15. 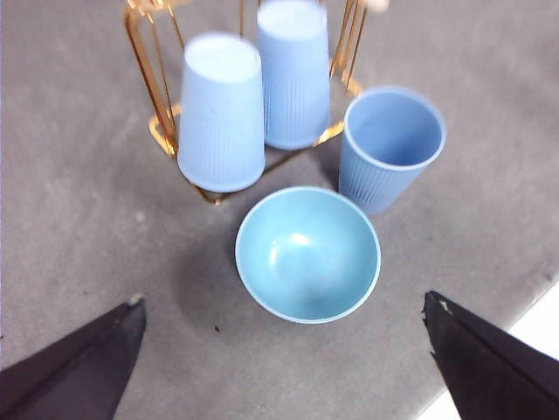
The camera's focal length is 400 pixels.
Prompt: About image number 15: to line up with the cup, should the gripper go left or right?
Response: Right

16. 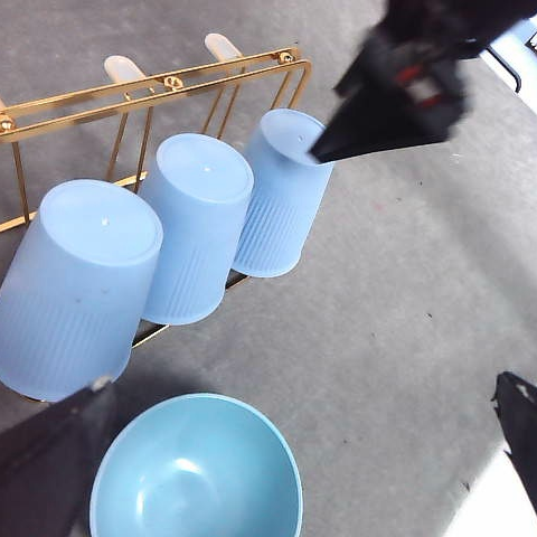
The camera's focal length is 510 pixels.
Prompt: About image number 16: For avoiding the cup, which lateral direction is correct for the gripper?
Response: Right

